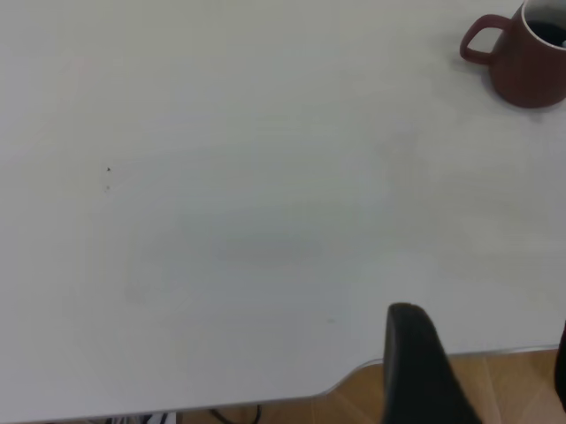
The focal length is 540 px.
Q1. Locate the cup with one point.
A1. (522, 66)

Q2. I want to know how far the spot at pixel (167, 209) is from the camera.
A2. roughly 0.528 m

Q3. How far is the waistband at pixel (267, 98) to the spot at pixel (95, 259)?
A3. waistband not visible

